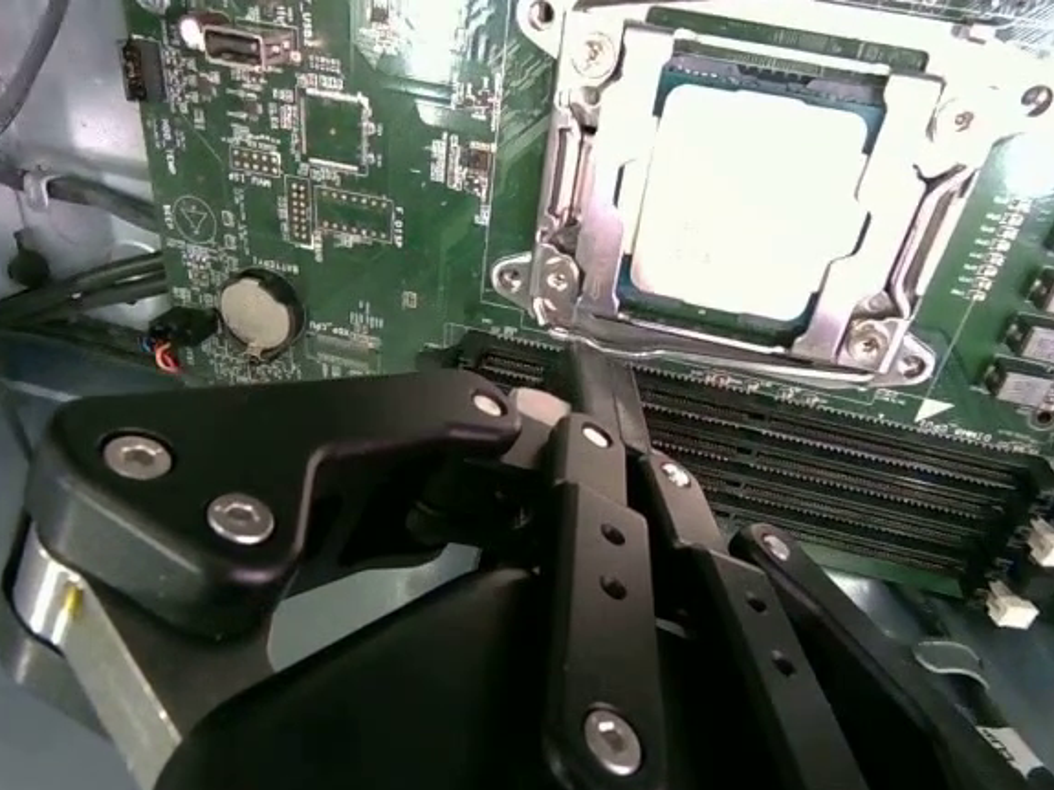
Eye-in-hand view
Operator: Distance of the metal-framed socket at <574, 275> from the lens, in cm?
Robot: 16.3 centimetres
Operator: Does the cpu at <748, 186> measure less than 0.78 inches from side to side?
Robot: No
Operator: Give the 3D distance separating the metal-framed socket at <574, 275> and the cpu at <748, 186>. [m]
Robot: 0.041 metres
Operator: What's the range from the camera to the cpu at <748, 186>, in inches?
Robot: 5.7 inches
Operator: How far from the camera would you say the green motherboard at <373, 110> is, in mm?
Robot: 161 millimetres
